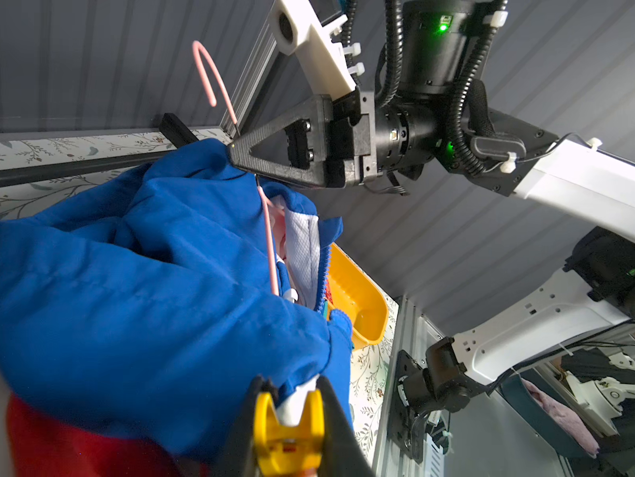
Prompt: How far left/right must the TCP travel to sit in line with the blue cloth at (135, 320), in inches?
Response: left by 2.9in

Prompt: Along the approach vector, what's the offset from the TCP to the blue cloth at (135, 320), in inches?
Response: 1.4in

